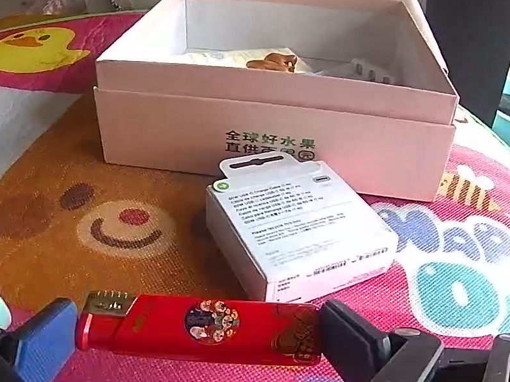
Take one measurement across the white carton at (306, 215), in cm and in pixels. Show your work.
Physical size ≈ 7.1 cm
Edges: (221, 250), (358, 195)
Size in the image = sqrt((358 - 221)^2 + (250 - 195)^2) = 148 px
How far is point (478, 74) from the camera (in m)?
0.961
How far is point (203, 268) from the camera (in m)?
0.221
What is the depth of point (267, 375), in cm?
17.4
